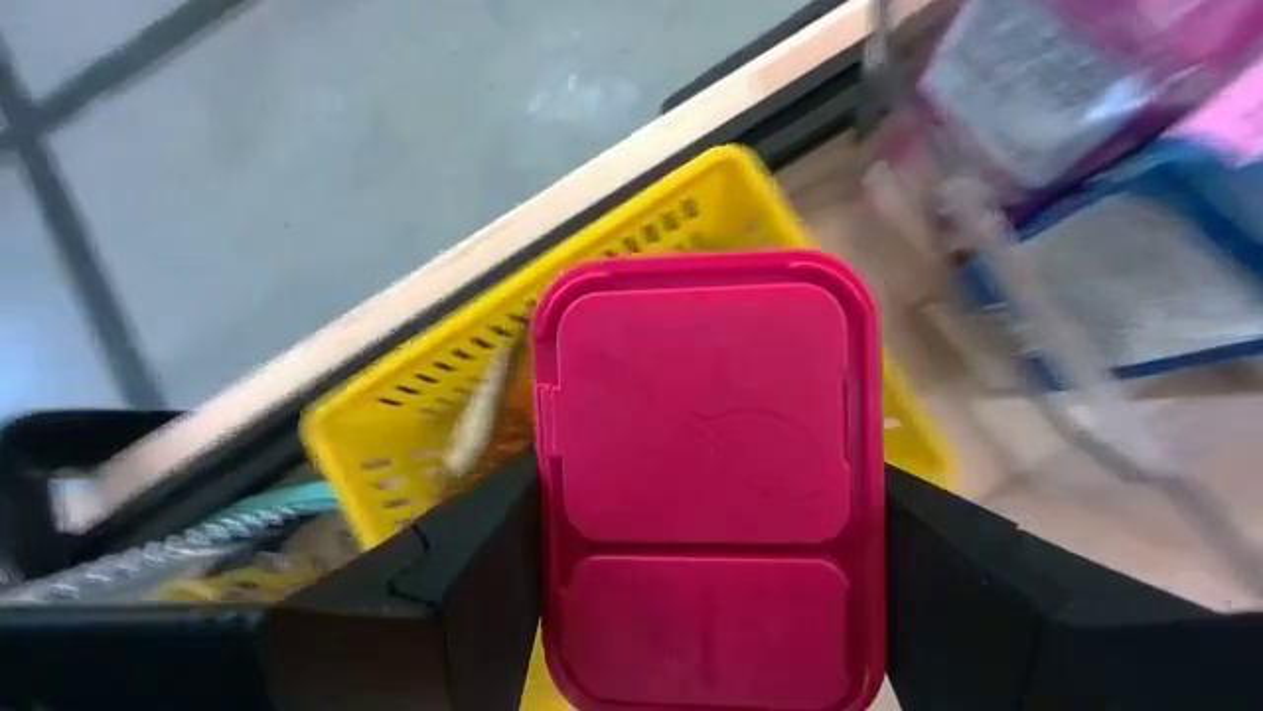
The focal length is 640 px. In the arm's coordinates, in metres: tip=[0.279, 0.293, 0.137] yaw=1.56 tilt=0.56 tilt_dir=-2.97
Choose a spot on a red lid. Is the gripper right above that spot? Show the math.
Red lid: pixel (707, 352)
Where the gripper would land: (696, 473)
Error right in the picture ≈ 0.002 m
Error up in the picture ≈ 0.015 m
Picture right, in the arm's axes = (cos(yaw), sin(yaw)) = (cos(1.56), sin(1.56)) = (0.011, 1.000)
Picture up, in the arm's axes = (-sin(yaw), cos(yaw)) = (-1.000, 0.011)
Move = error right · picture right + error up · picture up = 0.002 · (0.011, 1.000) + 0.015 · (-1.000, 0.011) = (-0.015, 0.002) m
New position = tip + move = (0.279, 0.293) + (-0.015, 0.002) = (0.264, 0.295) m
Length of the move = √((-0.015)² + 0.002²) = 0.015 m
Lined up (within 0.02 m)? 0.015 < 0.02, so yes
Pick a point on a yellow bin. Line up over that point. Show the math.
Yellow bin: pixel (713, 208)
Where the gripper would land: (696, 473)
Error right in the picture ≈ 0.004 m
Error up in the picture ≈ 0.085 m
Picture right, in the arm's axes = (cos(yaw), sin(yaw)) = (cos(1.56), sin(1.56)) = (0.011, 1.000)
Picture up, in the arm's axes = (-sin(yaw), cos(yaw)) = (-1.000, 0.011)
Move = error right · picture right + error up · picture up = 0.004 · (0.011, 1.000) + 0.085 · (-1.000, 0.011) = (-0.085, 0.005) m
New position = tip + move = (0.279, 0.293) + (-0.085, 0.005) = (0.194, 0.298) m
Length of the move = √((-0.085)² + 0.005²) = 0.085 m
Already lined up (within 0.02 m)? 0.085 ≥ 0.02, so no
